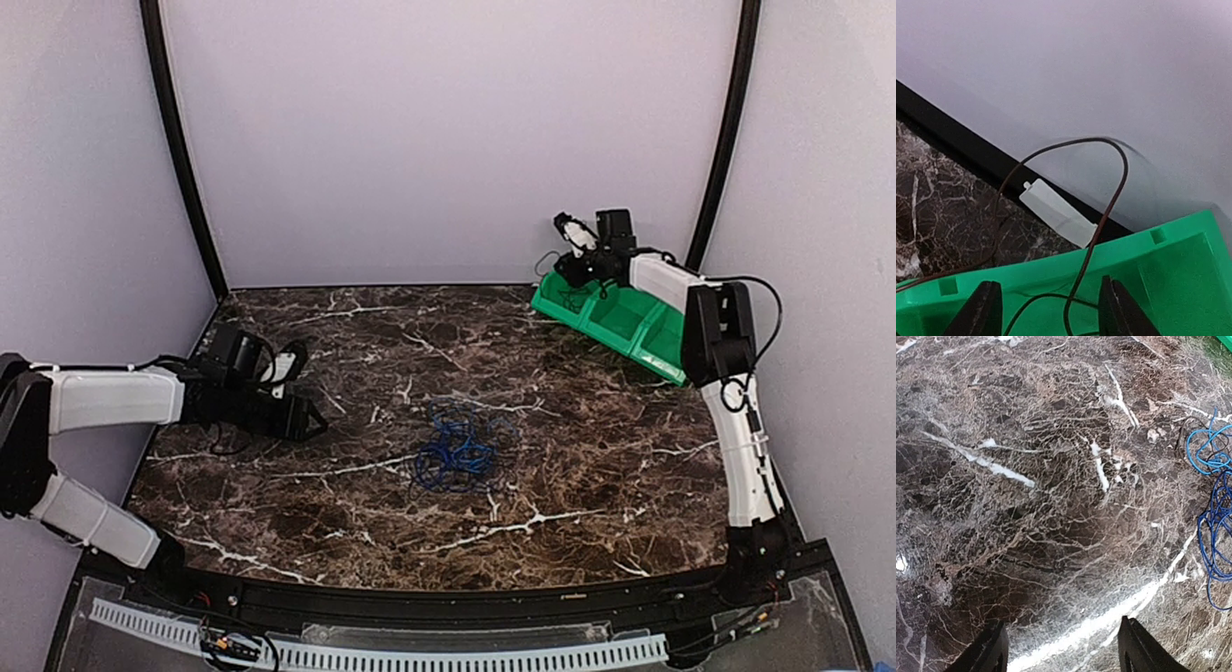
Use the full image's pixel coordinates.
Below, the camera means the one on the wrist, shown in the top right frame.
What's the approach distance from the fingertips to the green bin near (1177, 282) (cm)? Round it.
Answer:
~4 centimeters
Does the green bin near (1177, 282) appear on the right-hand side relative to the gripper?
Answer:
yes
